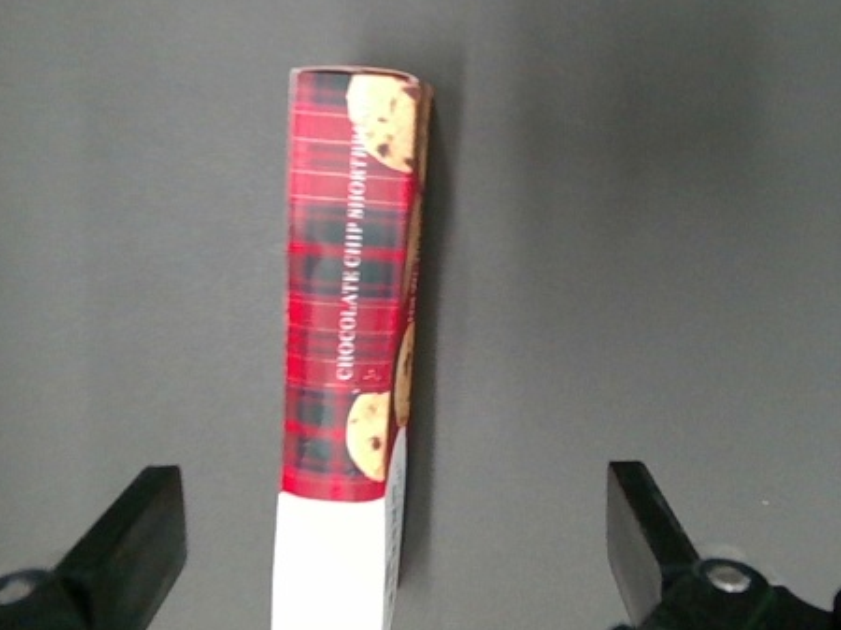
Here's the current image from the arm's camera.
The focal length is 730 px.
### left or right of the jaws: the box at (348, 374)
left

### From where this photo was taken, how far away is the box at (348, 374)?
0.239 meters

